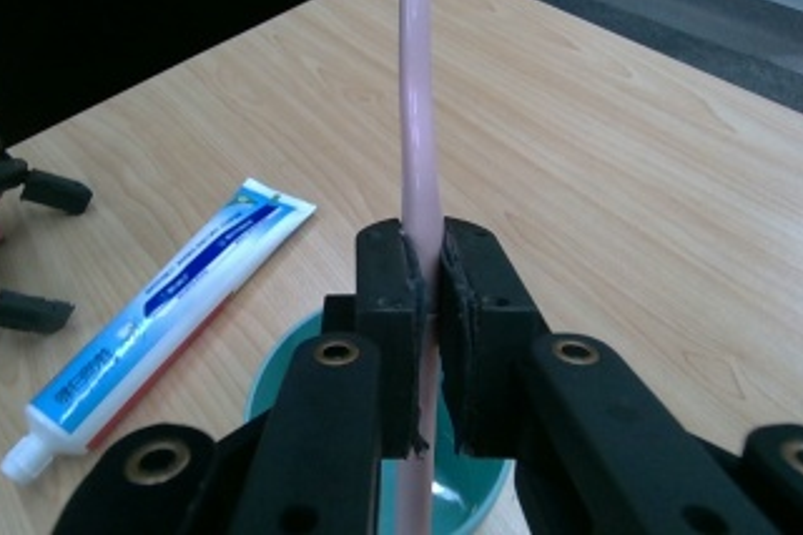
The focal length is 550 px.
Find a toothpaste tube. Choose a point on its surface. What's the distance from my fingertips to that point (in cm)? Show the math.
Where the fingertips would meet: pixel (416, 264), depth ~ 11.2 cm
Toothpaste tube: pixel (79, 403), depth ~ 26.2 cm
Forward = object depth - fingertip depth = 26.2 - 11.2 = 15.0 cm
Right of the fingertips ~ -15.1 cm
Down from the fingertips ~ 7.6 cm
Straight-line distance = sqrt(forward**2 + right**2 + down**2) = sqrt(15.0**2 + (-15.1)**2 + 7.6**2) = 22.6 cm
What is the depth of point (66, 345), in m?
0.321
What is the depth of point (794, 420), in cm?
25.0
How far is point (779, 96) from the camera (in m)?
1.236
